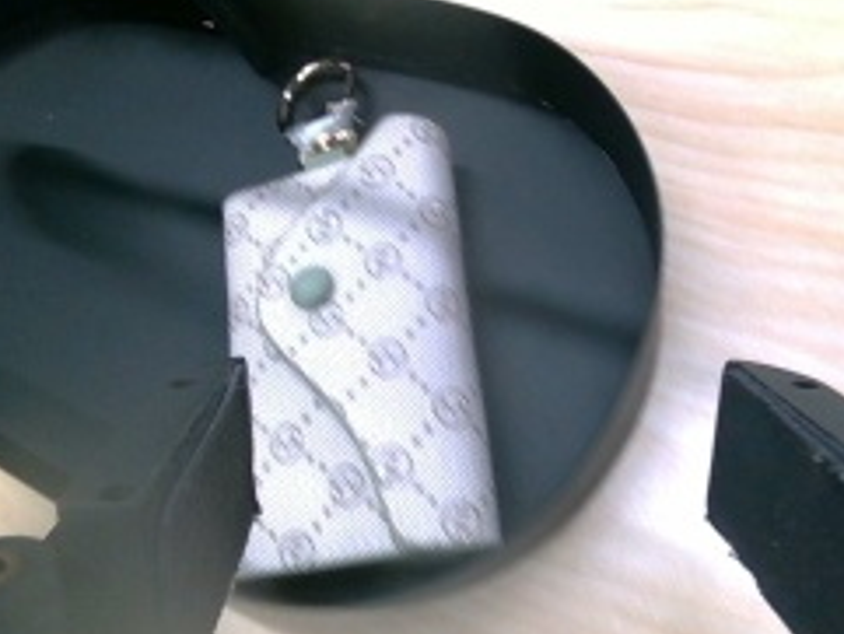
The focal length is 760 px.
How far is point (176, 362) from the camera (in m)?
0.218
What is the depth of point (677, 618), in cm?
16.0
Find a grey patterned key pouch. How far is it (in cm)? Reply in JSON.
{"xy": [351, 338], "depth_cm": 17.6}
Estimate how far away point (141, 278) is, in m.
0.231
